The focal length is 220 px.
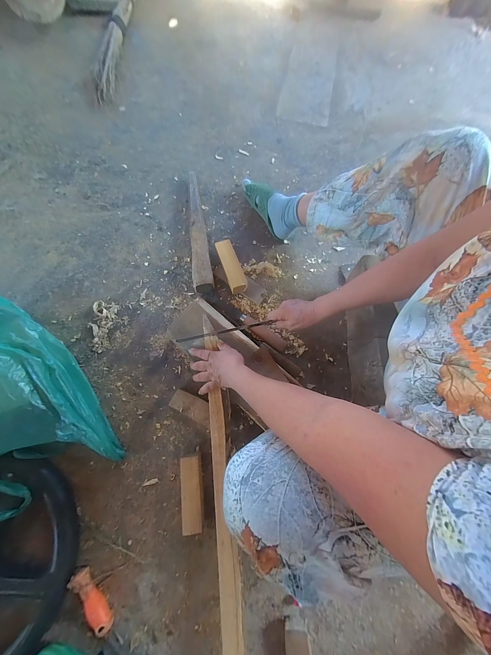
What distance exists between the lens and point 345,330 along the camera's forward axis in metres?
0.606

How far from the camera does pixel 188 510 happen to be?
0.435 metres

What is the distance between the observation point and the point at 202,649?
16.52 inches

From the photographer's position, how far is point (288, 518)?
0.216m

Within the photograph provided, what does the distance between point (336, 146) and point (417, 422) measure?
105.2 centimetres

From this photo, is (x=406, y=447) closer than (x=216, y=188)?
Yes

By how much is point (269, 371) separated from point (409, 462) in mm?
362

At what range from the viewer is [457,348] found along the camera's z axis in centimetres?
18.3

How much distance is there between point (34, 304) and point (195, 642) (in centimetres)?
83.1

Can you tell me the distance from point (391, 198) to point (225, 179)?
1.870 feet

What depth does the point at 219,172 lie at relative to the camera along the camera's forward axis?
2.533 feet

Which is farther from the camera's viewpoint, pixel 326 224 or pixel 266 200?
pixel 266 200

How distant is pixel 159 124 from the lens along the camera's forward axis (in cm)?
85.1

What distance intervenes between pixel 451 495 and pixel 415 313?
19.5cm

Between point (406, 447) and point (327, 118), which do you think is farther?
point (327, 118)

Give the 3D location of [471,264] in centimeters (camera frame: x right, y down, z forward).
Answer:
(21.3, -5.9, 20.9)

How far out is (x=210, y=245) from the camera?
0.670m

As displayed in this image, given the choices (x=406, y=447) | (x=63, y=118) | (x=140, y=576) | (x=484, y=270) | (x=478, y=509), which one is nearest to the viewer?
(x=478, y=509)

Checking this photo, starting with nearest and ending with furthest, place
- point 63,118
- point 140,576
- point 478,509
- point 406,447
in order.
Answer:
1. point 478,509
2. point 406,447
3. point 140,576
4. point 63,118

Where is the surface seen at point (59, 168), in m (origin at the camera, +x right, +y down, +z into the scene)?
(-0.636, -0.543, 0.761)

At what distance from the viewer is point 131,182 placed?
0.740 metres

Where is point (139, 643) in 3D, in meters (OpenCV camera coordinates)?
(-0.201, 0.597, 0.421)

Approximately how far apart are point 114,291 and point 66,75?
1124 mm
